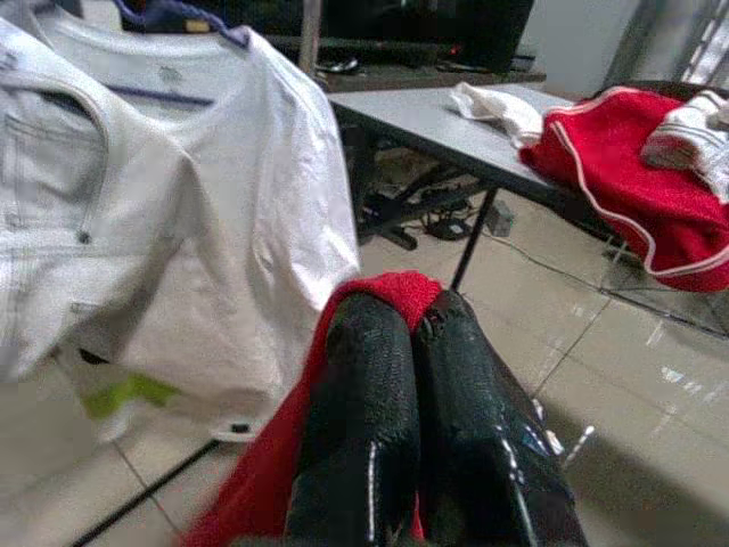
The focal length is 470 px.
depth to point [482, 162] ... 57.8 cm.
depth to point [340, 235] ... 53.7 cm.
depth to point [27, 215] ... 30.9 cm.
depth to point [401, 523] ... 6.0 cm.
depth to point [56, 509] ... 79.0 cm.
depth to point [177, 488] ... 83.2 cm.
